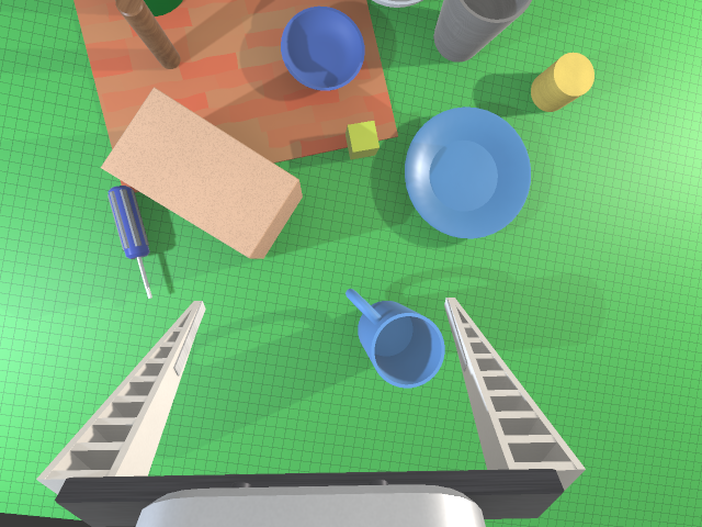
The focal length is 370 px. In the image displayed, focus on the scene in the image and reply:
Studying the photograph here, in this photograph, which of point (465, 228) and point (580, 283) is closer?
point (465, 228)

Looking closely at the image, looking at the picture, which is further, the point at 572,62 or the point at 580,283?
the point at 580,283

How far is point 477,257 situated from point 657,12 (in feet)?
1.225

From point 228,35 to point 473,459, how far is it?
1.794 feet

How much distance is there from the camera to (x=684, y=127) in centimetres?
44.9

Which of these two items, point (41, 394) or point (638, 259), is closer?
point (41, 394)

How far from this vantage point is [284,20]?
398 mm

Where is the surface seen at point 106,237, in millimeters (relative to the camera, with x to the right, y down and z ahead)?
(-257, -27, 384)

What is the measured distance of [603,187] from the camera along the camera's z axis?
439 mm

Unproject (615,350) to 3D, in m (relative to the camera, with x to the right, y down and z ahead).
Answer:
(0.320, 0.105, 0.442)

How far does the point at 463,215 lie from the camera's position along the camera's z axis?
0.415 meters

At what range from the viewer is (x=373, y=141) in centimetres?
38.0

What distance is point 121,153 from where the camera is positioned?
300mm

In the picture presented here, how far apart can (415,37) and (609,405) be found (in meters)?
0.491

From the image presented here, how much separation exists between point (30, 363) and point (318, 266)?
31.4 cm

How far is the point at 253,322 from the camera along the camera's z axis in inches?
15.74

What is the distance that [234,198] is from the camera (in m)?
0.309
